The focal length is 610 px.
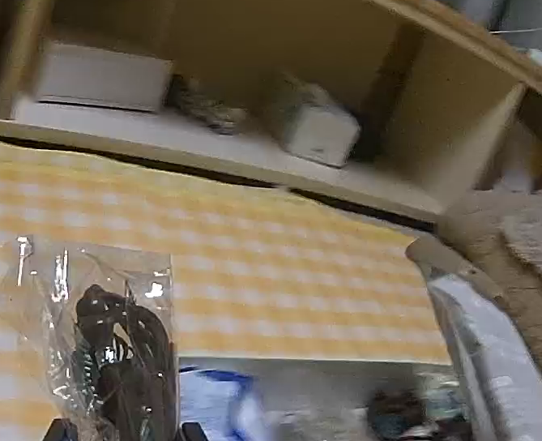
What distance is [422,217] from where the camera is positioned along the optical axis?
939 millimetres

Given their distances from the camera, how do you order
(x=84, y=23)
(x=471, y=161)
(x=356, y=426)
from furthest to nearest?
(x=471, y=161), (x=84, y=23), (x=356, y=426)

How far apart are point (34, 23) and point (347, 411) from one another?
476 mm

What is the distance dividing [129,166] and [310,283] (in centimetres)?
23.7

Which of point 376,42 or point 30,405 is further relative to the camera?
point 376,42

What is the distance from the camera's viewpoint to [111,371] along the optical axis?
0.145 m

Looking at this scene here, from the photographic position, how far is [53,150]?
2.112ft

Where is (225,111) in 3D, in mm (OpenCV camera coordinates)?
(-59, -150, 824)

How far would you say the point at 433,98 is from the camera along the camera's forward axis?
1.038 m

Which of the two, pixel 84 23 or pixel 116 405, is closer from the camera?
pixel 116 405

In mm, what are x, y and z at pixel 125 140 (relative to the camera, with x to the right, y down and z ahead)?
(-164, -94, 681)

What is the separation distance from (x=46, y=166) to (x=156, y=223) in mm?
129

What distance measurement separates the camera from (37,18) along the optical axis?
1.872ft

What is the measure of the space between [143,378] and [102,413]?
0.013 meters

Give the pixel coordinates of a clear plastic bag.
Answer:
(105,344)

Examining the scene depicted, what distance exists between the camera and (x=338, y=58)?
40.53 inches

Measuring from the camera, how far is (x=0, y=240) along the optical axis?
18.20 inches

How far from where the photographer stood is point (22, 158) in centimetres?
58.3
